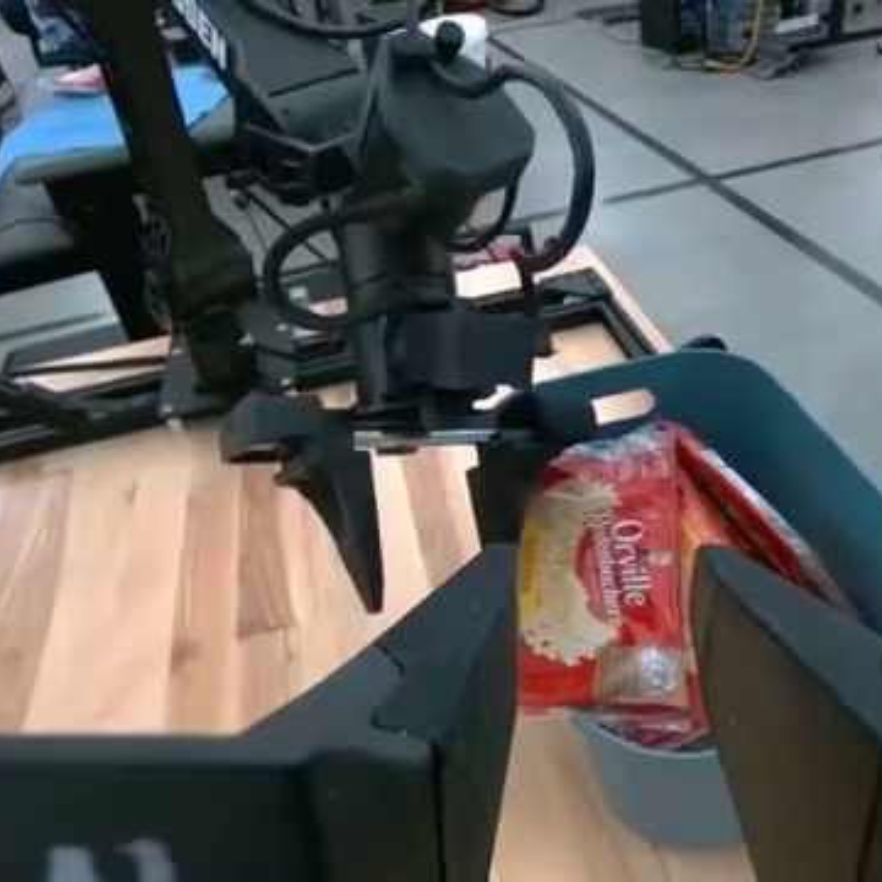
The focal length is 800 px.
Input: Distance, please: fingertips to the basket near column 868, row 530. Report lengths in cm.
Output: 36.9
